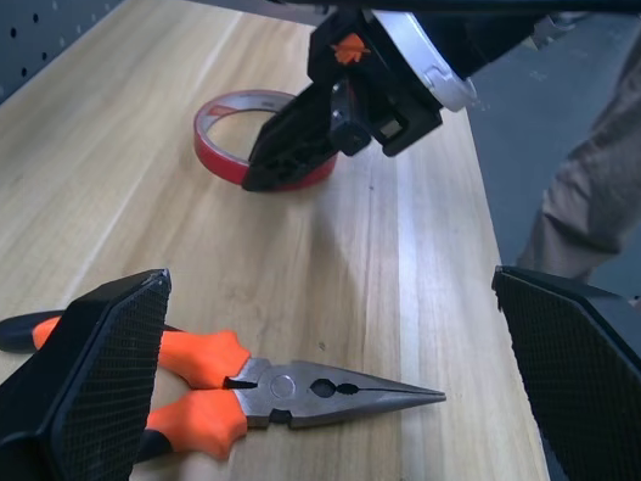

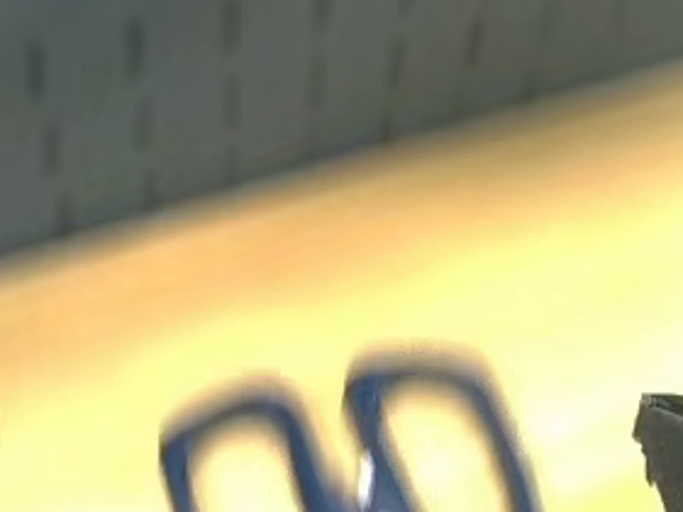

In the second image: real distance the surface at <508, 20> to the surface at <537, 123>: 4.8 centimeters
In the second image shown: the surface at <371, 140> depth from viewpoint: 28.6 centimeters
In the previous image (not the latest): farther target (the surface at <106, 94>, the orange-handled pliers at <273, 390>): The surface at <106, 94>
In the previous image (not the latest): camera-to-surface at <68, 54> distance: 32.5 centimeters
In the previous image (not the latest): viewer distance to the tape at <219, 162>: 25.3 centimeters
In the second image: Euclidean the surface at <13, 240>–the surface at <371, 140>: 10.6 centimeters
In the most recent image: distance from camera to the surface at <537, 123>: 31.1 centimeters
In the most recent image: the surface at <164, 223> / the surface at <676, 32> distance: 16.6 centimeters
